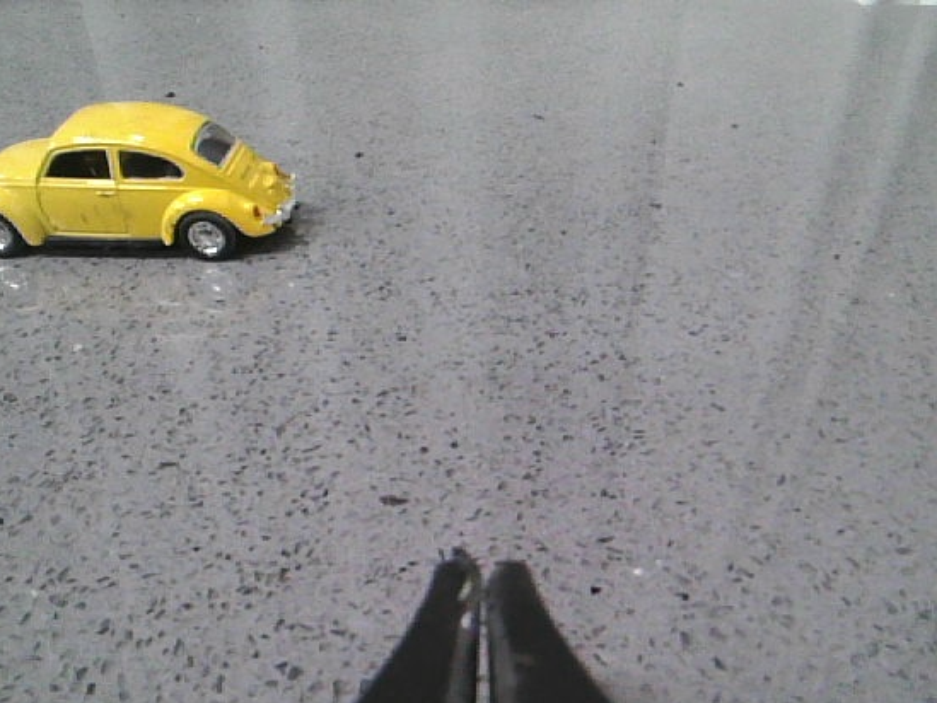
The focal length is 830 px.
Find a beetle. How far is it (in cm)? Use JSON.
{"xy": [123, 180], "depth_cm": 27.0}
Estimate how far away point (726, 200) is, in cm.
32.3
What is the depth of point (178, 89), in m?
0.421
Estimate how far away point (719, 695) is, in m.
0.153
